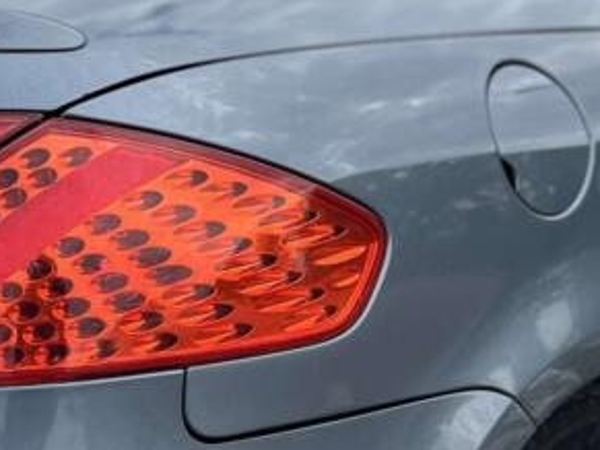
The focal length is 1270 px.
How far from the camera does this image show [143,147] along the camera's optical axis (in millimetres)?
1143

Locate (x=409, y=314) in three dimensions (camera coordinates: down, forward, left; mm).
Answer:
(85, 1228, -104)

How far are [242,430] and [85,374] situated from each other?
0.15 meters

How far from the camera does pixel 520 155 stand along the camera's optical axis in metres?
1.39

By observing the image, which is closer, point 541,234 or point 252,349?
point 252,349

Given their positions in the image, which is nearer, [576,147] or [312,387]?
[312,387]

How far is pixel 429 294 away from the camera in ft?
4.09

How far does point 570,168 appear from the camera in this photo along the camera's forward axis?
144 cm

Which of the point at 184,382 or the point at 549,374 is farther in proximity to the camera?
the point at 549,374

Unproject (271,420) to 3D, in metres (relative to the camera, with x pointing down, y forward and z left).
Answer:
(0.17, 1.14, 0.03)

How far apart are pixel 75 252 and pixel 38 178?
0.07 m

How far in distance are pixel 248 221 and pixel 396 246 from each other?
0.16 metres

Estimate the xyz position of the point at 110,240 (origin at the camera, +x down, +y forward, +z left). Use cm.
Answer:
(1, 112, 17)

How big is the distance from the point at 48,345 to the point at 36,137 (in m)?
0.19

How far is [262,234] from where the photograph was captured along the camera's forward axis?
1162 millimetres

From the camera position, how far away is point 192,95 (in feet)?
3.91

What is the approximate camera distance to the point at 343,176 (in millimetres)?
1212

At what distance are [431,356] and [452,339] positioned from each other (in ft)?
0.11

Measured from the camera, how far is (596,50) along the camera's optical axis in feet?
5.28

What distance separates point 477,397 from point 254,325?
0.26 metres

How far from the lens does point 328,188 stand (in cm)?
120
